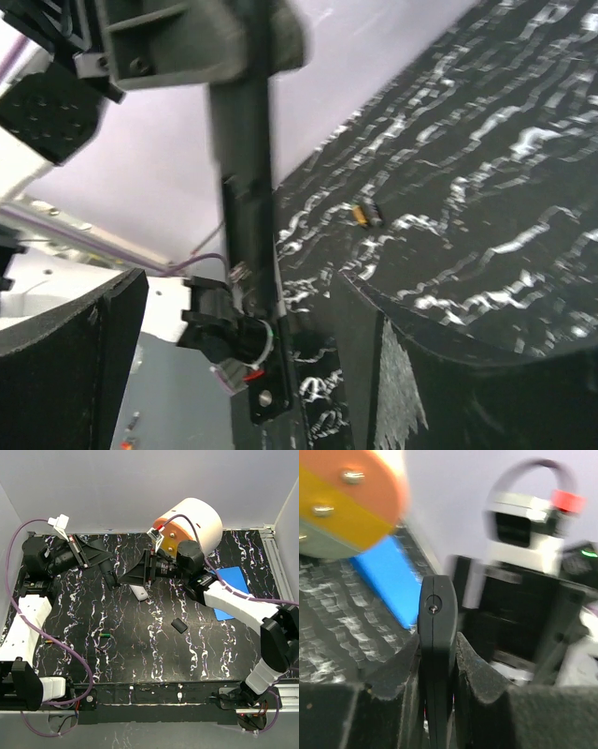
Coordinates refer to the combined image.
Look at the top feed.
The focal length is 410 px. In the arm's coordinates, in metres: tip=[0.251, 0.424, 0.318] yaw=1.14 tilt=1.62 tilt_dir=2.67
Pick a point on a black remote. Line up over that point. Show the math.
Black remote: pixel (370, 212)
Going straight down, the gripper lands at: (264, 292)
Gap right in the image: about -0.072 m, ignoring height (the point only appears right of the landing spot because of the viewpoint)
Gap up in the image: about 0.289 m
Image right, in the arm's axes = (cos(yaw), sin(yaw)) = (cos(1.14), sin(1.14)) = (0.418, 0.909)
Image up, in the arm's axes = (-sin(yaw), cos(yaw)) = (-0.909, 0.418)
Move = gap right * image right + gap up * image up = -0.072 * (0.418, 0.909) + 0.289 * (-0.909, 0.418) = (-0.293, 0.055) m
Goal = tip + move = (0.251, 0.424) + (-0.293, 0.055) = (-0.042, 0.479) m
Length of the move = sqrt((-0.293)^2 + 0.055^2) = 0.298 m
Already lined up (within 0.02 m)? 0.298 >= 0.02, so no
